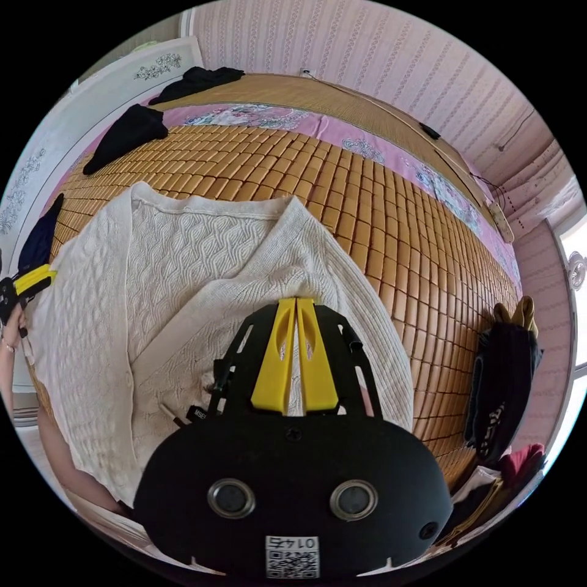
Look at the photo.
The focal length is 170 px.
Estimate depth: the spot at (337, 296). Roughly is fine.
17 centimeters
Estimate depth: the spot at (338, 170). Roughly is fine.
24 centimeters
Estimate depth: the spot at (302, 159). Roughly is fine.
23 centimeters
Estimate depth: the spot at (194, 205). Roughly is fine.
18 centimeters
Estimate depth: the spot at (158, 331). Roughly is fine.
15 centimeters
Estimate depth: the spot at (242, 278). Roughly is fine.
17 centimeters
